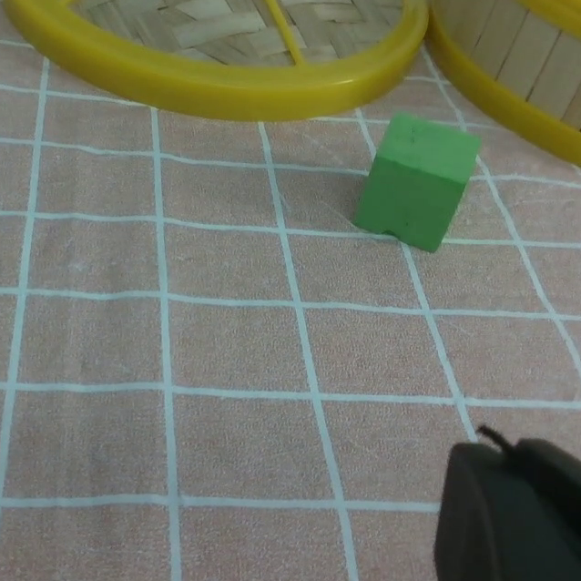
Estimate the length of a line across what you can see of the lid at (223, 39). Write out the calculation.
Actual size ≈ 19.2 cm
Opposite edges: (25, 39), (422, 39)
Size in the image = 422 - 25 = 397 px
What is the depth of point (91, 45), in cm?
36.1
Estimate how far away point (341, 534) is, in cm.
23.0
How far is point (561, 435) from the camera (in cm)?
26.6
